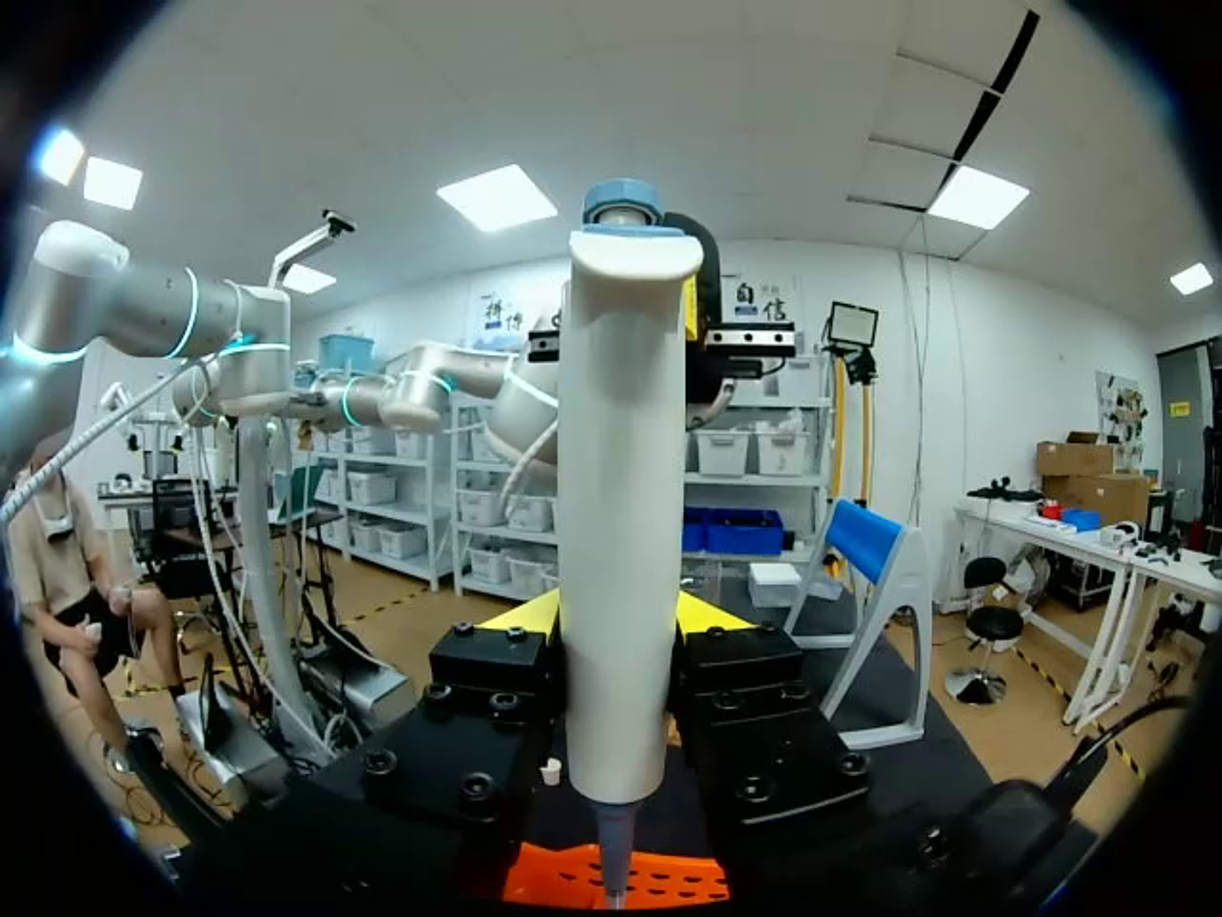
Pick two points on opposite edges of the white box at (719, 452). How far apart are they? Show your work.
Real span ≈ 25.1 cm
Edges: (697, 452), (745, 452)
Span in the image = 745 − 697 = 48 px
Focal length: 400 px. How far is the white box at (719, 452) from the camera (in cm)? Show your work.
Distance = focal length × real span ÷ span in the image = 400 × 25.1 ÷ 48 = 209.2 cm
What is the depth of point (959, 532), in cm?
197.3
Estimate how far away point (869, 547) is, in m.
0.396
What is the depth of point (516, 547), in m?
2.718
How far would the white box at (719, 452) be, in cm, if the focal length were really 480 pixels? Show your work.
Distance = focal length × real span ÷ span in the image = 480 × 25.1 ÷ 48 = 251.0 cm
